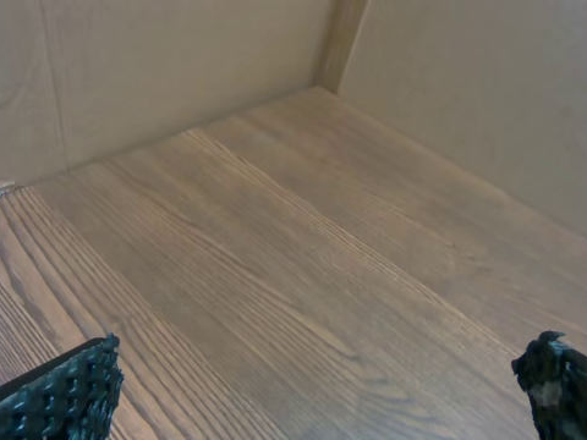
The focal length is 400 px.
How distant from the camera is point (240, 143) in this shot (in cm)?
71.4

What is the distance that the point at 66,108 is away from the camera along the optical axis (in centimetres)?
53.1

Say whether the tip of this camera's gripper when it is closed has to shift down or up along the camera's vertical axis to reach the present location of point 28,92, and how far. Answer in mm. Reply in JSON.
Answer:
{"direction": "up", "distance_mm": 187}

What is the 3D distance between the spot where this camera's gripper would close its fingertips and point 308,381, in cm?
34.9

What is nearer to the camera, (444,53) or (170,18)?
(170,18)

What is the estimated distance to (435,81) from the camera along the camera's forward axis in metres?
0.791

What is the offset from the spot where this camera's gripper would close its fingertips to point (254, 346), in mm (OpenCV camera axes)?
(-44, 104, 339)

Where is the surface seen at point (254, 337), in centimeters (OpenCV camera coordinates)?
(-4.2, 13.1, 44.1)

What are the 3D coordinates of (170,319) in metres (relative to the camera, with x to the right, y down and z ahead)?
(-0.134, 0.109, 0.438)

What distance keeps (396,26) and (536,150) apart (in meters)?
0.368

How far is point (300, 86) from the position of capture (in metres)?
0.930

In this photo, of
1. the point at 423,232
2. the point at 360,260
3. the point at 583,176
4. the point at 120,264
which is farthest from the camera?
the point at 583,176

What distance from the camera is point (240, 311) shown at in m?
0.463

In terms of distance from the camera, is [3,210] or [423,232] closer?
[3,210]

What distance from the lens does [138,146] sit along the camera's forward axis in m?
0.650

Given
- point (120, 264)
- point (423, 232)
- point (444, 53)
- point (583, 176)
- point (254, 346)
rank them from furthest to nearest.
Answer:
1. point (444, 53)
2. point (583, 176)
3. point (423, 232)
4. point (120, 264)
5. point (254, 346)

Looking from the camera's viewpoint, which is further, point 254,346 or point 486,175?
point 486,175

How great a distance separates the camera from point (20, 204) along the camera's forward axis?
514 mm

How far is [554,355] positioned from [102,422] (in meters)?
0.100

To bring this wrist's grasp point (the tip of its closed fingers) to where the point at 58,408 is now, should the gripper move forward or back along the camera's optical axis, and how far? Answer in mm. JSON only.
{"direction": "back", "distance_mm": 19}

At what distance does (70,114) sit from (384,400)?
531 millimetres

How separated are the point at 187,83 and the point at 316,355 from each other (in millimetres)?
486

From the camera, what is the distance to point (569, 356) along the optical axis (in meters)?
0.077

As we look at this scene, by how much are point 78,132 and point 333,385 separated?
0.476 meters

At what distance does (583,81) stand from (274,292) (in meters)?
0.620

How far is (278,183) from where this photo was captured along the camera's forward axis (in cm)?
65.0

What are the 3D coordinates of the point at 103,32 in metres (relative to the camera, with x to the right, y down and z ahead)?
(-0.242, -0.240, 0.514)
